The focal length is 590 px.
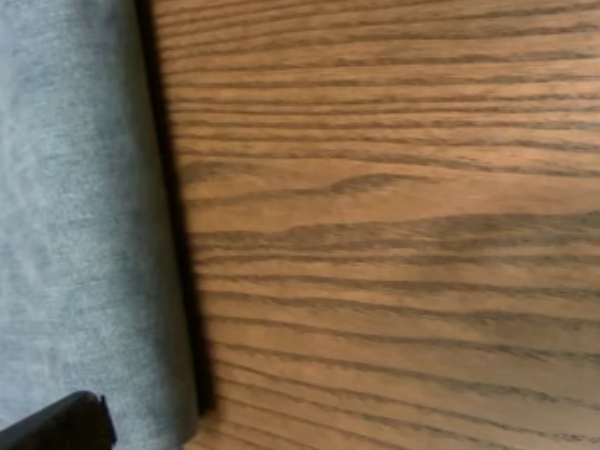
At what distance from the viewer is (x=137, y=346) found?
0.675 ft

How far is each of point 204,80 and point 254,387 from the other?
4.34 inches

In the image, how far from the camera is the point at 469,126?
14.4 cm

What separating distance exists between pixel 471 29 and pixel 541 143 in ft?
0.110

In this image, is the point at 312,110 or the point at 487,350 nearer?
the point at 487,350

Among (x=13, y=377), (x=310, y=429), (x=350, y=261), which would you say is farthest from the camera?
(x=13, y=377)

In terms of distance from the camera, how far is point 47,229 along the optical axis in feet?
0.700

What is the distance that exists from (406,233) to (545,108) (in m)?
0.051

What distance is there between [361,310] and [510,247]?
0.174 ft

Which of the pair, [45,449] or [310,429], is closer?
[45,449]

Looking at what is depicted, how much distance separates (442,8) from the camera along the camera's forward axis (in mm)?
144

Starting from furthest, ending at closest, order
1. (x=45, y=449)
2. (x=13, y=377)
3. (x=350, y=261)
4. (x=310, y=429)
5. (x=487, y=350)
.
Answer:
(x=13, y=377) > (x=310, y=429) > (x=350, y=261) > (x=487, y=350) > (x=45, y=449)

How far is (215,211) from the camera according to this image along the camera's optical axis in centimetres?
21.4

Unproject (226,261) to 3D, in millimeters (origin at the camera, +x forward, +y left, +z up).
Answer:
(214, 25, -13)

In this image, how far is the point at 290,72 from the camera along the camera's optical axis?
0.592 ft

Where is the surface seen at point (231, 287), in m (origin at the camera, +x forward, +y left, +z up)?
(0.215, 0.023, -0.022)

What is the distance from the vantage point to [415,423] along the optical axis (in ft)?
0.560

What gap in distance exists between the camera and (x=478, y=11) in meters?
0.137

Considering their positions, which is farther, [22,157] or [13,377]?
[13,377]

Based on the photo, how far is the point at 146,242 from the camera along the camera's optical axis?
0.687 feet

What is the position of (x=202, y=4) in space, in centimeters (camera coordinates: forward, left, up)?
(20.2, 3.2, 7.5)

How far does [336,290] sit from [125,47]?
0.110 metres

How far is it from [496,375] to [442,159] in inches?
2.33
